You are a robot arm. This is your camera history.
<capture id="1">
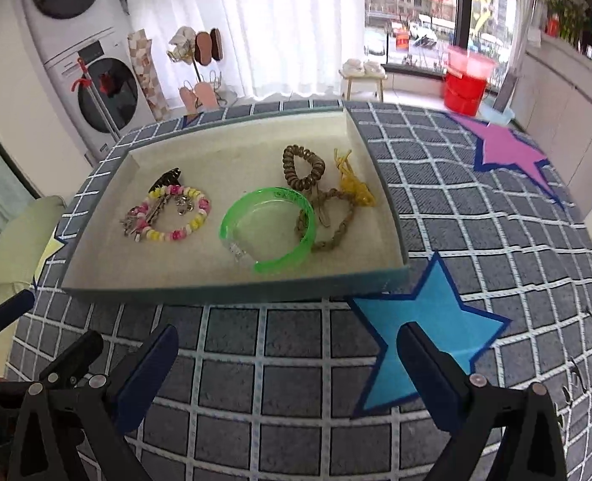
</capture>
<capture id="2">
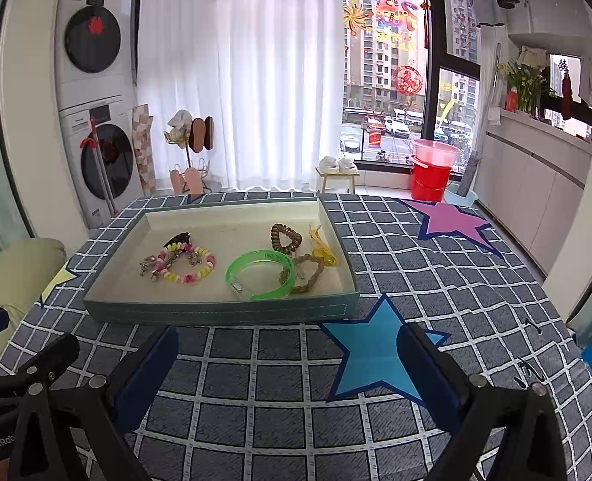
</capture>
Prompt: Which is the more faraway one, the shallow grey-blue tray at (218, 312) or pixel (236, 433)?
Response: the shallow grey-blue tray at (218, 312)

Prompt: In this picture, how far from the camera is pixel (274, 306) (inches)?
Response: 8.7 inches

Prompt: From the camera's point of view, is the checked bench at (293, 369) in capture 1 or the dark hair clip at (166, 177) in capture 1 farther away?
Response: the dark hair clip

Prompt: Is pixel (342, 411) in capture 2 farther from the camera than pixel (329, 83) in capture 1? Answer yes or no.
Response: no

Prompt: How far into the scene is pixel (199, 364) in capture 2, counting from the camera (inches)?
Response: 7.7 inches

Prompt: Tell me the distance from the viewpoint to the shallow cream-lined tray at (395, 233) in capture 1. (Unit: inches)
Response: 6.7 inches

